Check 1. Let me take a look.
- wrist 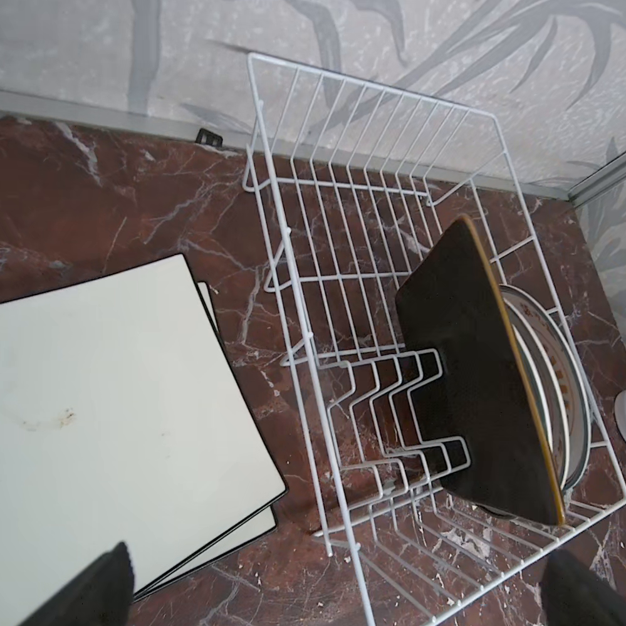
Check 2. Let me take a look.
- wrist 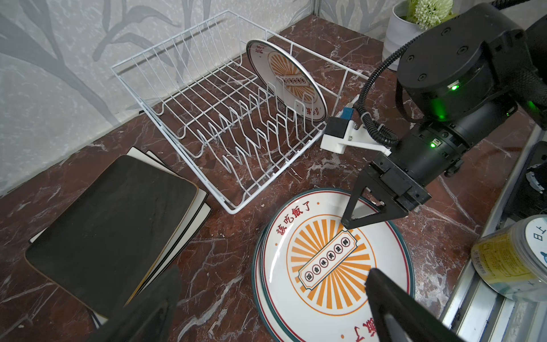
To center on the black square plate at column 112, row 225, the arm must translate left.
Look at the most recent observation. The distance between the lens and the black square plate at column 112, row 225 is 12.5 inches.
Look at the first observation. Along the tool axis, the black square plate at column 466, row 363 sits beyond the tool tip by 9.0 inches.
